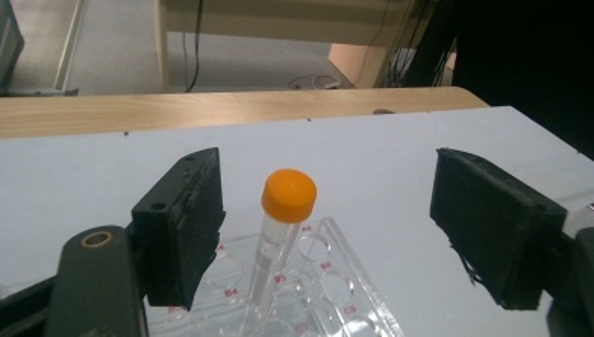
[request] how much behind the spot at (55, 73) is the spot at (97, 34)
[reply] 39.9 centimeters
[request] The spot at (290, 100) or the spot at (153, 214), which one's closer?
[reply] the spot at (153, 214)
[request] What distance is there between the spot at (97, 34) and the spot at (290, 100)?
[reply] 202.5 centimeters
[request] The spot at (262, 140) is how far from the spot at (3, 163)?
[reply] 21.8 centimeters
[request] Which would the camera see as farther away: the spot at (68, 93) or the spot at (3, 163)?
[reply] the spot at (68, 93)
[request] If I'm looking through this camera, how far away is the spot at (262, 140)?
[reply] 34.9 centimeters
